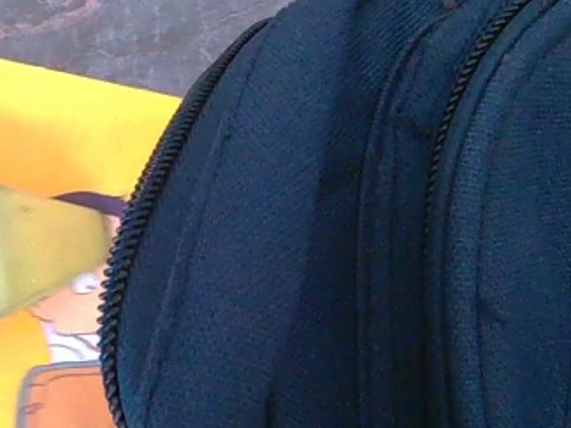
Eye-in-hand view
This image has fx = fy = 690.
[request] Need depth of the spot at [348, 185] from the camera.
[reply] 13.9 cm
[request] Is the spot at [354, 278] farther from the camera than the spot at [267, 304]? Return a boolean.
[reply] true
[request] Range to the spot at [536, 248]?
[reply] 13.3 cm
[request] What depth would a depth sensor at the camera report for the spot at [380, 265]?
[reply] 13.4 cm
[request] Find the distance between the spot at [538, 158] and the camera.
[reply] 13.5 cm
